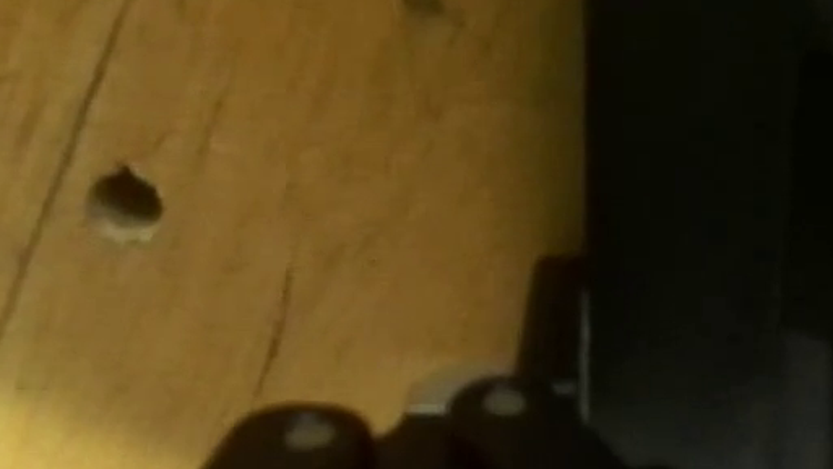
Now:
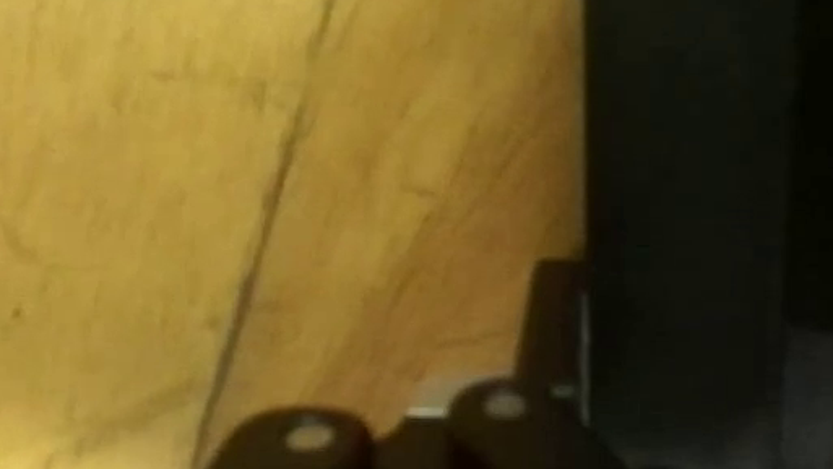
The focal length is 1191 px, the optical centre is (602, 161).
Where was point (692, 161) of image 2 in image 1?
moved
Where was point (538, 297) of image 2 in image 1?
on the gripper
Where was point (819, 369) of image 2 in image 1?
moved
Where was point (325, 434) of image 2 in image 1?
on the gripper
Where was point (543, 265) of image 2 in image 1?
on the gripper
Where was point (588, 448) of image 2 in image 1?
on the gripper
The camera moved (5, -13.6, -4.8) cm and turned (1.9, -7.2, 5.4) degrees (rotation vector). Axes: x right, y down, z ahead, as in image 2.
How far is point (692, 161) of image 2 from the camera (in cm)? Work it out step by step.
Match in image 1: it moved, so can't triangulate
Estimated depth ≈ 13.6 cm
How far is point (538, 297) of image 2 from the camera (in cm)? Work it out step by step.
Match in image 1: it moves with the camera, so can't triangulate
Estimated depth ≈ 14.6 cm
